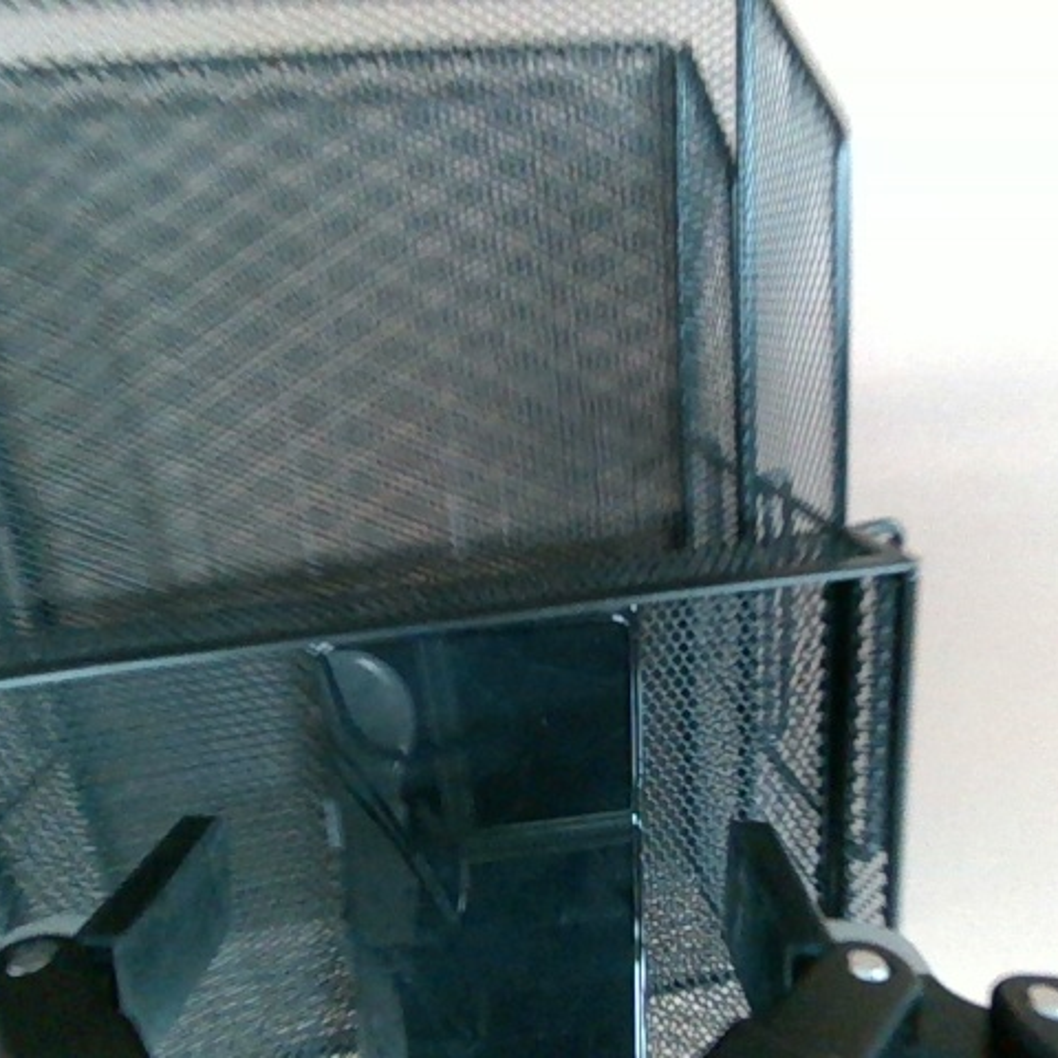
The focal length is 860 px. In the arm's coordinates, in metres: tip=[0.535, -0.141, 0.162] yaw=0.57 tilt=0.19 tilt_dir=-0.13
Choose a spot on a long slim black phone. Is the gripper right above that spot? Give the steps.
Long slim black phone: pixel (492, 818)
Going straight down, the gripper lands at: (473, 772)
Error right in the image: about 0.005 m
Error up in the image: about -0.013 m
Image right, in the arm's axes = (cos(yaw), sin(yaw)) = (cos(0.57), sin(0.57)) = (0.842, 0.540)
Image up, in the arm's axes = (-sin(yaw), cos(yaw)) = (-0.540, 0.842)
Move = error right * image right + error up * image up = 0.005 * (0.842, 0.540) + (-0.013) * (-0.540, 0.842) = (0.011, -0.008) m
Goal = tip + move = (0.535, -0.141) + (0.011, -0.008) = (0.546, -0.149) m
Length of the move = sqrt(0.011^2 + (-0.008)^2) = 0.014 m
Lined up (within 0.02 m)? 0.014 < 0.02, so yes
